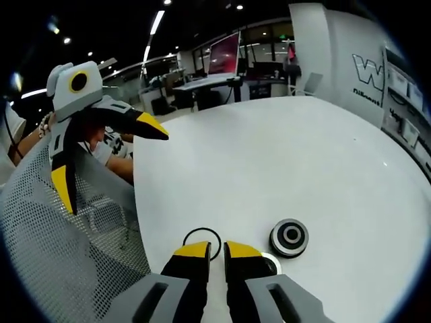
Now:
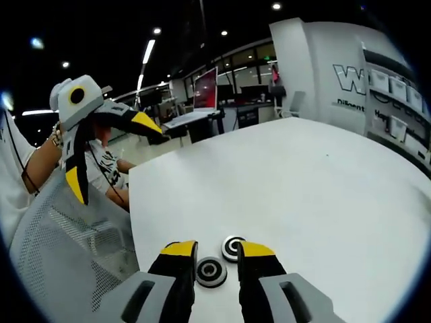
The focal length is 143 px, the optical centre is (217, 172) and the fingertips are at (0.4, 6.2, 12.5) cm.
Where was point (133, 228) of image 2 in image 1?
[137, 205]
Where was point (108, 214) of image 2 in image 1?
[105, 188]
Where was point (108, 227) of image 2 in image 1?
[108, 203]
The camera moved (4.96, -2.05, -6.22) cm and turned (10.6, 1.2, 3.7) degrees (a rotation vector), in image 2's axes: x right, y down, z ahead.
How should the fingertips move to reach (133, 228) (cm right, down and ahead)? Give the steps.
In image 1: (137, 205)
Lens distortion: too large to triangulate
Depth ~ 24.0 cm
Right of the camera ~ -17.4 cm
Down from the camera ~ 11.6 cm
Offset = (right, down, depth) - fingertips = (-17.4, 11.6, 24.0) - (0.4, 6.2, 12.5) = (-17.8, 5.4, 11.5) cm
Would closing now pinch that exact spot? no
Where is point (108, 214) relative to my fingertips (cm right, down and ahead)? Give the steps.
In image 1: (105, 188)
Lens distortion: too large to triangulate
Depth ~ 21.8 cm
Right of the camera ~ -22.2 cm
Down from the camera ~ 8.6 cm
Offset = (right, down, depth) - fingertips = (-22.2, 8.6, 21.8) - (0.4, 6.2, 12.5) = (-22.6, 2.4, 9.3) cm
Would closing now pinch that exact spot? no
